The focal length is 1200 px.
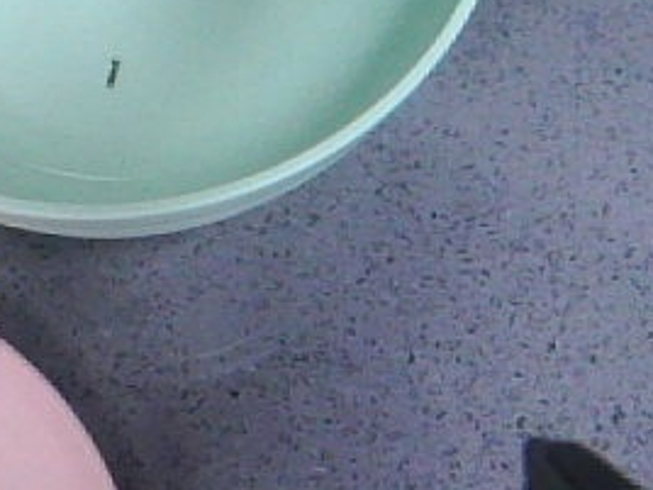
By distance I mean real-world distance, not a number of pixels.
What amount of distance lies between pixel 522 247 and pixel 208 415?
0.349ft

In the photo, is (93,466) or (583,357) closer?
(93,466)

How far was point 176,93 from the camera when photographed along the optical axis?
13.90 inches

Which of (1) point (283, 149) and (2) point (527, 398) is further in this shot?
(2) point (527, 398)

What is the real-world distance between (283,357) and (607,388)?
0.093 metres

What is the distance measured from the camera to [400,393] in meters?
0.346

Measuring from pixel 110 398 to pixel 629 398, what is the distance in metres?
0.148

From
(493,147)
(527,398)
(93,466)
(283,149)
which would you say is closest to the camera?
(93,466)

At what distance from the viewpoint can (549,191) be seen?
1.213 feet

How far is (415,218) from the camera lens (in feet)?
1.188

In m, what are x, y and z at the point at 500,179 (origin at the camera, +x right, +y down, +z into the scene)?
(0.053, -0.020, 0.369)

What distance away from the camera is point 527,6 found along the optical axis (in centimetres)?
38.9

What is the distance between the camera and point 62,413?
0.307 m

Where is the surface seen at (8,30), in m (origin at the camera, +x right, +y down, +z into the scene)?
(-0.094, -0.064, 0.352)

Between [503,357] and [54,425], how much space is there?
0.130 meters

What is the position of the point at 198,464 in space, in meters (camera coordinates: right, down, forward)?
(-0.036, 0.061, 0.333)

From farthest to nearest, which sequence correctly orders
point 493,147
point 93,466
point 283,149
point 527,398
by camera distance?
1. point 493,147
2. point 527,398
3. point 283,149
4. point 93,466

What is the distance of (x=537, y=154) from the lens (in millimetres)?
373

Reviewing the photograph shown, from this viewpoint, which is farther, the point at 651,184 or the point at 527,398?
the point at 651,184

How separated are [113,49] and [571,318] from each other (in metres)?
0.157

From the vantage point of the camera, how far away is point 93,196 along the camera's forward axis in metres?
0.312

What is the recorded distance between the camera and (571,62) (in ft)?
1.263

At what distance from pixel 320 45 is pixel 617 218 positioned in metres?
0.104
